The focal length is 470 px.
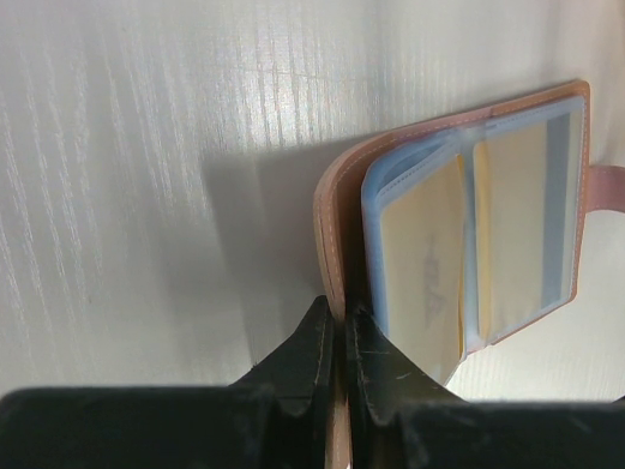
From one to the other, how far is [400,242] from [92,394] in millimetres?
103

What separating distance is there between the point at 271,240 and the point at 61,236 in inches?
2.18

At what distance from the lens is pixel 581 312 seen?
241 mm

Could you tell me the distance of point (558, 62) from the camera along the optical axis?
17.9cm

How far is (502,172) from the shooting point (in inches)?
6.55

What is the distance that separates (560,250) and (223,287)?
14.8cm

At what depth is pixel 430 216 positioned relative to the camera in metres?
0.140

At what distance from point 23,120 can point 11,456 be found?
0.312ft

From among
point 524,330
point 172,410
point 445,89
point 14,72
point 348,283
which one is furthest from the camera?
point 524,330

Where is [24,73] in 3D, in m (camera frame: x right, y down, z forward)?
(-0.062, -0.035, 0.104)

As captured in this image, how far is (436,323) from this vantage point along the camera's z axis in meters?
0.156

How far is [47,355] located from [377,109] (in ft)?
0.381

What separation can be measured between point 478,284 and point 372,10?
104 mm

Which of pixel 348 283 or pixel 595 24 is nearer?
pixel 348 283

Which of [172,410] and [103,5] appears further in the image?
[103,5]

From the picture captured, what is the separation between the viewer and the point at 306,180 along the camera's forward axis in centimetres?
14.3

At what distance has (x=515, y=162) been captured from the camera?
0.169 meters

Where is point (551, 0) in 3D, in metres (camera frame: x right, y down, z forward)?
(0.088, -0.086, 0.168)

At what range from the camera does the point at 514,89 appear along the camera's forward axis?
0.565ft

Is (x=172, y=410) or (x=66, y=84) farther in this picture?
(x=66, y=84)

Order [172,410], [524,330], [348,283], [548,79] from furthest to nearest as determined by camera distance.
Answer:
1. [524,330]
2. [548,79]
3. [348,283]
4. [172,410]

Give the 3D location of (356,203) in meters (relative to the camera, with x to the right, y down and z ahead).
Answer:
(0.013, -0.009, 0.131)

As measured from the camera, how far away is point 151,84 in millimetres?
116
